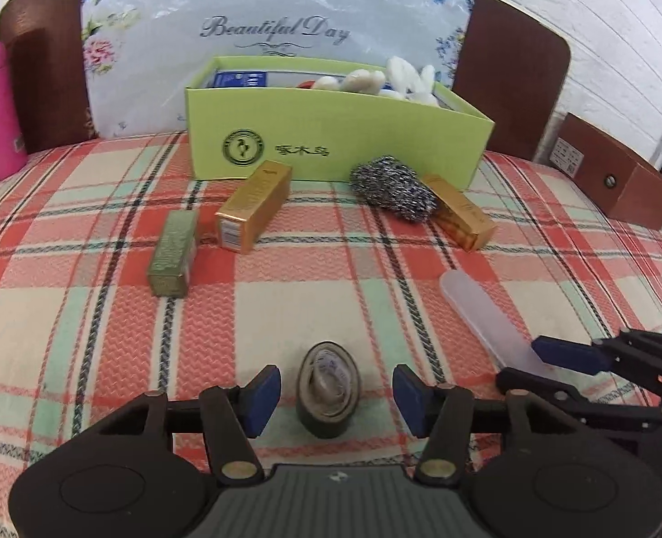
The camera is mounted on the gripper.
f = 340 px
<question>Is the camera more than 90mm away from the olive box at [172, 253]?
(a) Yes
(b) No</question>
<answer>a</answer>
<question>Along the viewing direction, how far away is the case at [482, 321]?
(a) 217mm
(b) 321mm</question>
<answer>a</answer>
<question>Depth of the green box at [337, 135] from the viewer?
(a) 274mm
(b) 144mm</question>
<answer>a</answer>
